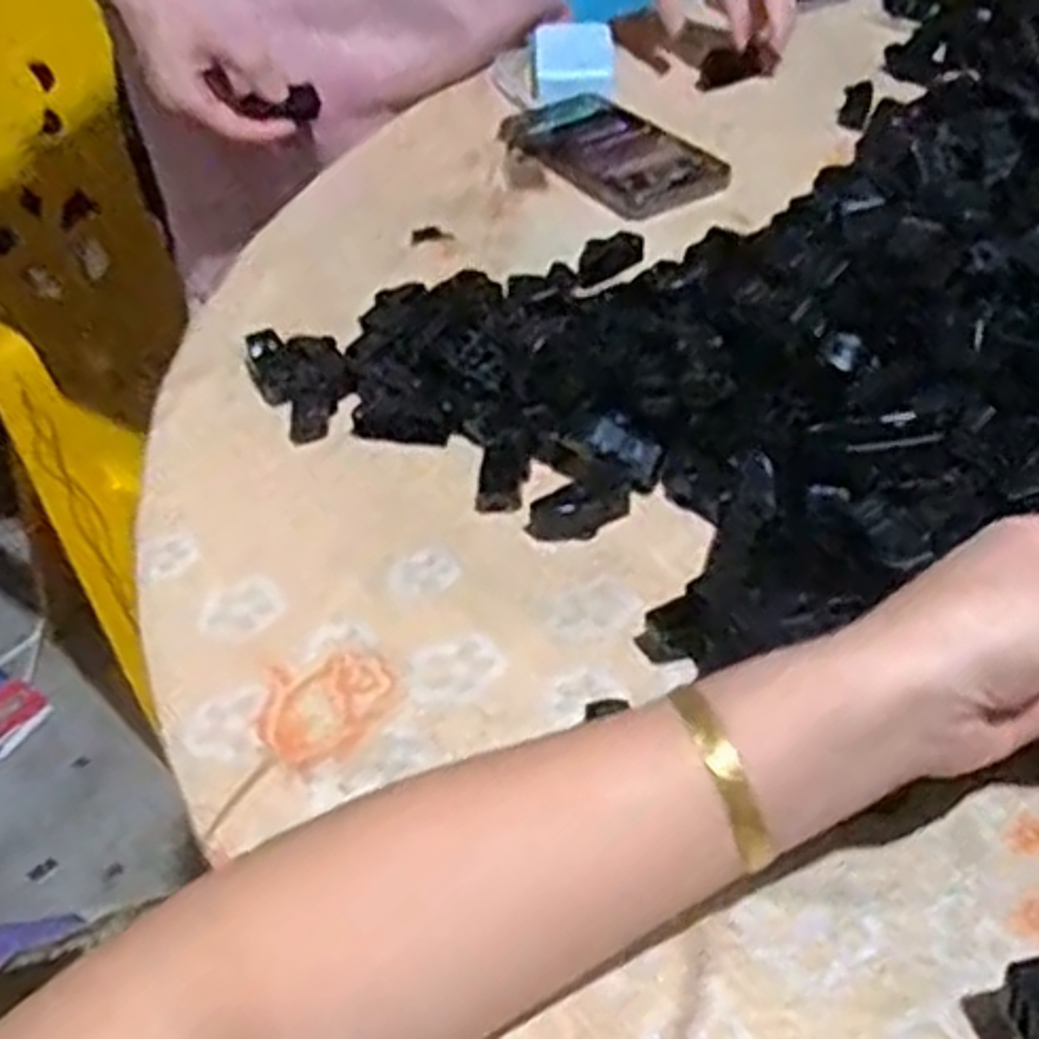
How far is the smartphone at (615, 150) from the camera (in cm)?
78.8
